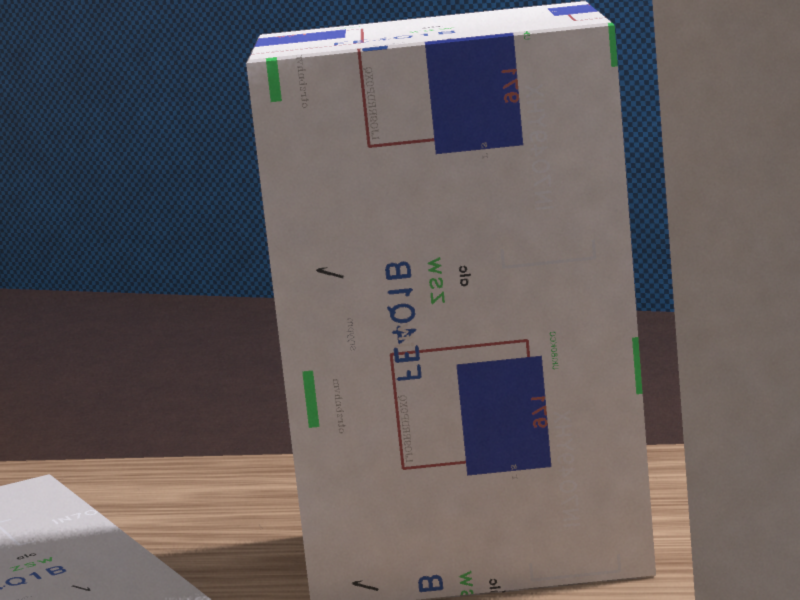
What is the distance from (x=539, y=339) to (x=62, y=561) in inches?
6.48

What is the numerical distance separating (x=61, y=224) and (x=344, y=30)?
12.994 ft

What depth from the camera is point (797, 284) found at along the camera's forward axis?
359 millimetres

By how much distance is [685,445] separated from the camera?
0.409 m

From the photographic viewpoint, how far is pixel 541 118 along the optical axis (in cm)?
54.3

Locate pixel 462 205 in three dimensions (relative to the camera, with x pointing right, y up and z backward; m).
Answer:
(0.017, 0.026, -0.549)

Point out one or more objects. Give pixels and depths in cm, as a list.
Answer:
- box [456, 302]: 55.5 cm

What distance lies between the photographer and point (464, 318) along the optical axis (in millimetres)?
556

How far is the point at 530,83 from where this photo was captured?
1.775ft

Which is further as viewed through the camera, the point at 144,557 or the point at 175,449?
the point at 175,449

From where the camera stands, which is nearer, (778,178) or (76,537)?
(778,178)

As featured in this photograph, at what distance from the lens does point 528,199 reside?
548 millimetres

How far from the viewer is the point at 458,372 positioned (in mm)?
560

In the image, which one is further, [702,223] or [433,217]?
[433,217]

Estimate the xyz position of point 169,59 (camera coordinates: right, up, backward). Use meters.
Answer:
(-0.485, 0.506, -4.218)

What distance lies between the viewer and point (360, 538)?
22.46 inches

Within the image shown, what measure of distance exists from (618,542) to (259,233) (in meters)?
3.671

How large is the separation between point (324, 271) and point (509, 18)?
0.092 meters
